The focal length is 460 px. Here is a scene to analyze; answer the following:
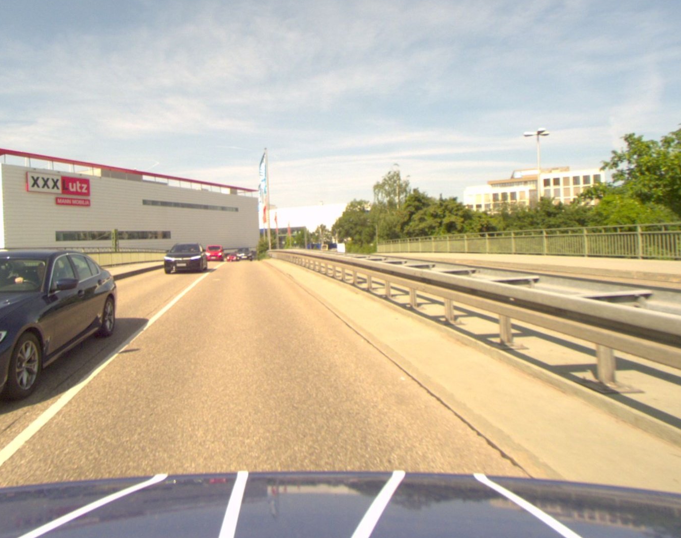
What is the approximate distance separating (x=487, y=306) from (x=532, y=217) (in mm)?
41606

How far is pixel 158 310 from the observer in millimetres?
10203

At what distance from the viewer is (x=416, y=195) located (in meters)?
41.1

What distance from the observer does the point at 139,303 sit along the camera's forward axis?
11.4 metres

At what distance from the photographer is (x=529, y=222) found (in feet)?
140

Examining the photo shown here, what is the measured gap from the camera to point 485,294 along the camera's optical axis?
5282mm

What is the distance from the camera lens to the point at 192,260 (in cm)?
2114

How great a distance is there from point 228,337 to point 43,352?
11.0ft

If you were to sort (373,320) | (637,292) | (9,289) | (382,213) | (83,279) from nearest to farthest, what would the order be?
(9,289)
(83,279)
(373,320)
(637,292)
(382,213)

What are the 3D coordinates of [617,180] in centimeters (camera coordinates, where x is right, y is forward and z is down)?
(1210, 2407, -411)

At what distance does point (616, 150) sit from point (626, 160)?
1.86 ft

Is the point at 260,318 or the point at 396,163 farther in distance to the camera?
the point at 396,163

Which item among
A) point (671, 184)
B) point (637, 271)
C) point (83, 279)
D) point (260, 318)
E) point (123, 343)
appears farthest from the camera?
point (671, 184)

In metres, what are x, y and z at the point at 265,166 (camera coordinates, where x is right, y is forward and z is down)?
(-8.16, 46.57, -10.55)

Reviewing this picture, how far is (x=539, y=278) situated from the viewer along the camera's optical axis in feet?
51.6

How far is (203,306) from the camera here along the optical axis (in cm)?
1097

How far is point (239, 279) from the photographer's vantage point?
61.0 feet

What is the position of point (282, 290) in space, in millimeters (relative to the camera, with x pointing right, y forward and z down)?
(-1906, 13877, 650)

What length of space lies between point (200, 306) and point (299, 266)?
1092 cm

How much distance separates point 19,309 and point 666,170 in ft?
74.5

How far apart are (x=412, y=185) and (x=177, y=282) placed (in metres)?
31.7

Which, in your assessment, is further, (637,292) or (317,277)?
(317,277)

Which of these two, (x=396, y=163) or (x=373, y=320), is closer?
(x=373, y=320)
